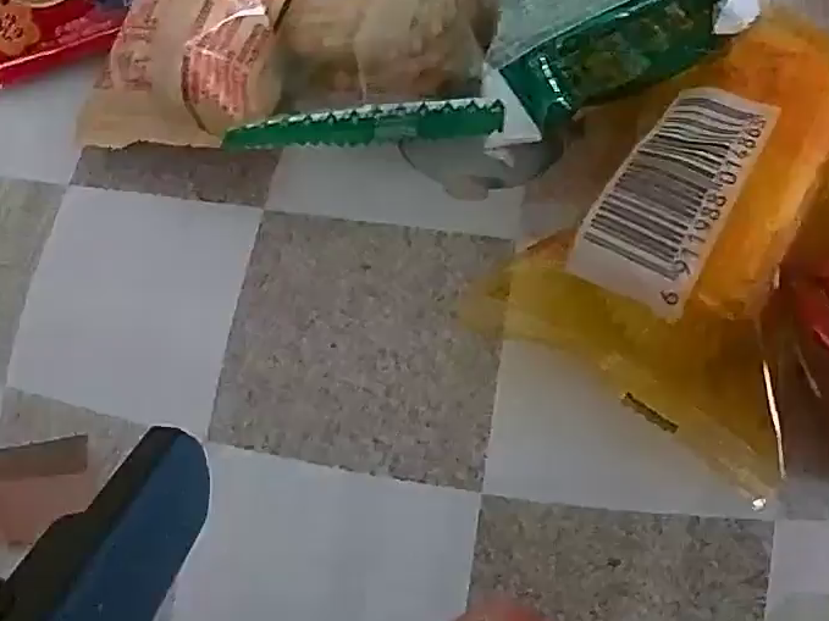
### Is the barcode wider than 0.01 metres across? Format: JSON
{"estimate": true}

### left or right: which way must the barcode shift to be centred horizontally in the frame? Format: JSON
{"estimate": "left"}

